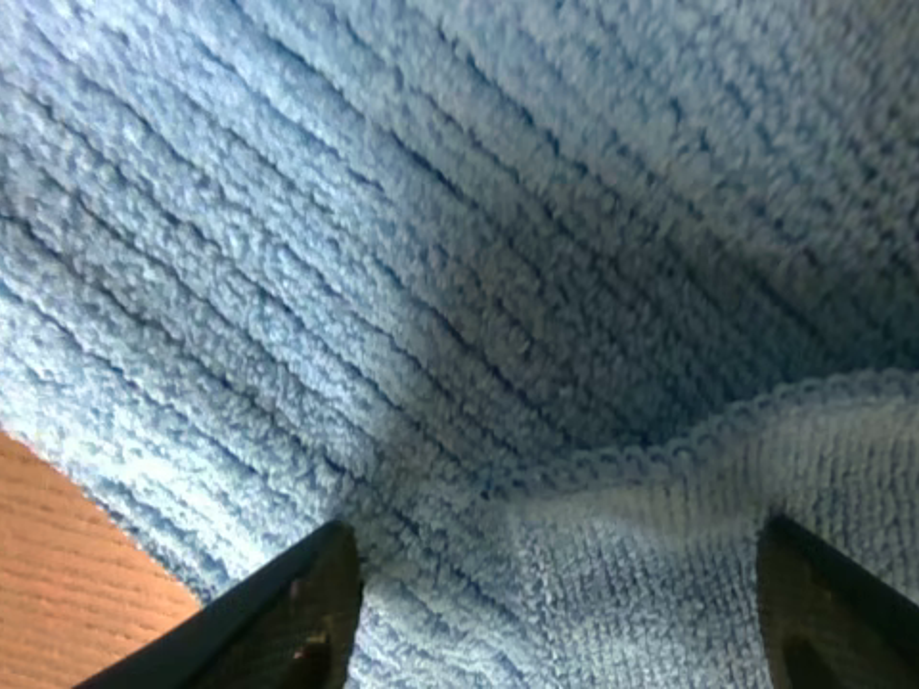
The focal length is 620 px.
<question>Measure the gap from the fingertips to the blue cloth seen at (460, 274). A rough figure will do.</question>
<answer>It's 5 cm.</answer>
